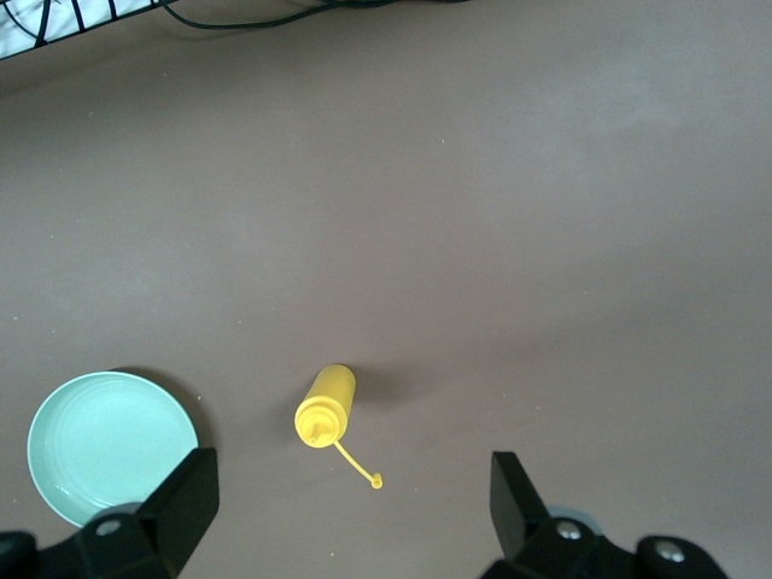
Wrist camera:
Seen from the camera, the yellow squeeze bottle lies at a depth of 41.6 centimeters.
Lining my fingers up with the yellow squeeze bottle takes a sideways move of 4.6 centimeters to the left.
